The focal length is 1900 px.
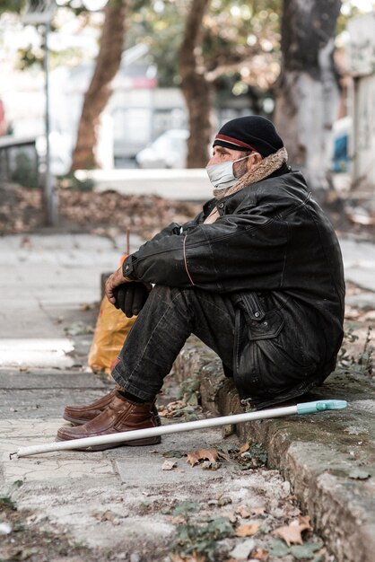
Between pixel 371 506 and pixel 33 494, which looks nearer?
pixel 371 506

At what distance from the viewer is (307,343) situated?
726 centimetres

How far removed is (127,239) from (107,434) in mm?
2126

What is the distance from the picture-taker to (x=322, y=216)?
7465mm

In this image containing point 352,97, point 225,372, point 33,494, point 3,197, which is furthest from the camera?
point 352,97

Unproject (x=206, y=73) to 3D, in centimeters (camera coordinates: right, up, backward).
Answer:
(51, 544, -4975)

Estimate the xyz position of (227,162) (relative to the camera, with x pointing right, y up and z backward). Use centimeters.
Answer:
(16, 49, -780)

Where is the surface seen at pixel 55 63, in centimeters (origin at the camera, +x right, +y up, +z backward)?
(-508, 835, -7287)

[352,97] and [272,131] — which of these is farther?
[352,97]

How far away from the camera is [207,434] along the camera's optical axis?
823 centimetres

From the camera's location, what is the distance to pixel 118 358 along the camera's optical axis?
7656mm

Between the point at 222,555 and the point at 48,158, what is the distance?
1881 centimetres

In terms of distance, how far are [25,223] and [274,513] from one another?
19.8 metres

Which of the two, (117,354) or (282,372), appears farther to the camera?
(117,354)

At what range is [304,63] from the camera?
2466cm

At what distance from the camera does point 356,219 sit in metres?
27.1

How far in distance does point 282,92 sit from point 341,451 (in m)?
19.3

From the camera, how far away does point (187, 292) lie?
7336mm

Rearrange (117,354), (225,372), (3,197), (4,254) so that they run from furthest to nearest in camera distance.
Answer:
(3,197) > (4,254) > (117,354) > (225,372)

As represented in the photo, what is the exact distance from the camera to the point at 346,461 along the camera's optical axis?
20.2ft

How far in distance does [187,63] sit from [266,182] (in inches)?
1561

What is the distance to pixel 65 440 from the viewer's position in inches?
304

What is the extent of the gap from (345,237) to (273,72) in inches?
1367
